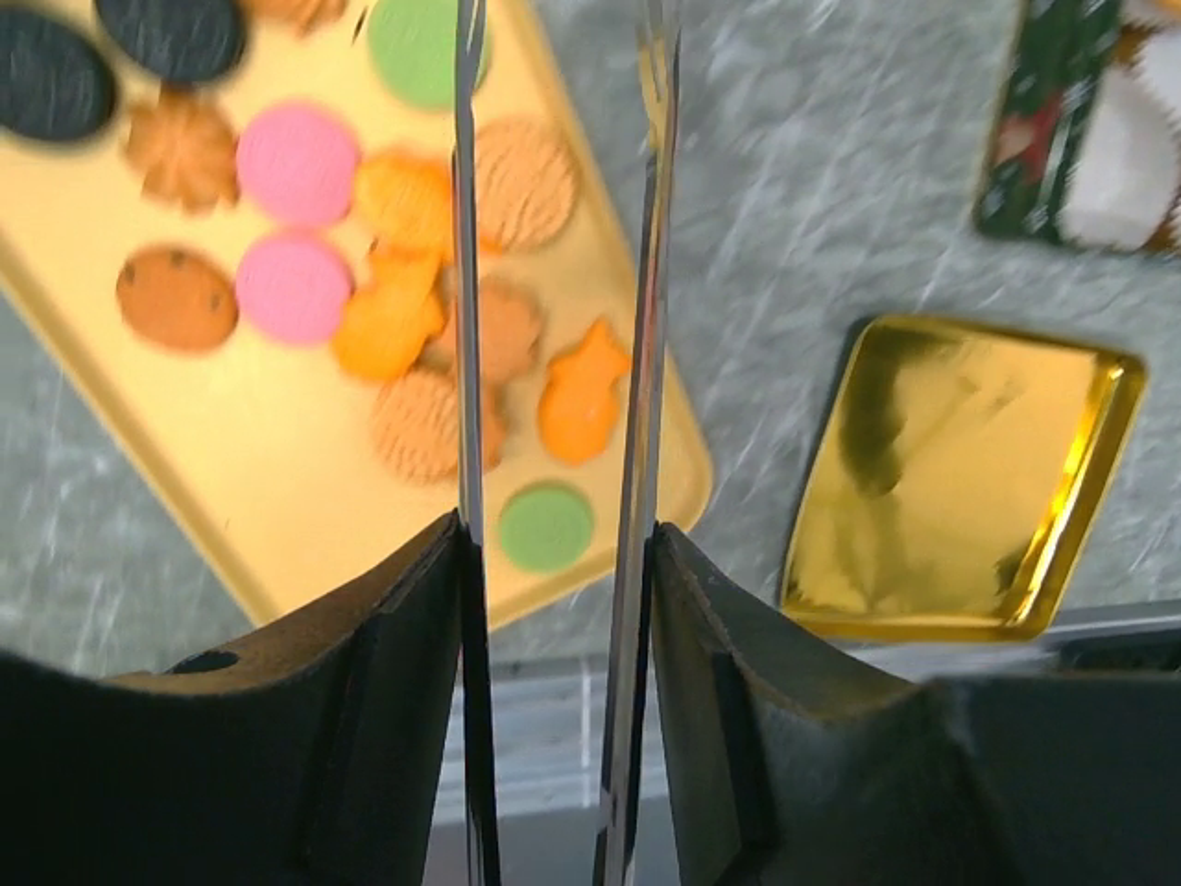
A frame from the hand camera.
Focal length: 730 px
- the orange cookie seen at 526,174 est. width: 0.042 m
- Distance (the yellow tray seen at 244,434, the orange cookie seen at 526,174): 0.161 m
- the orange cookie seen at 526,174 observed depth: 0.282 m
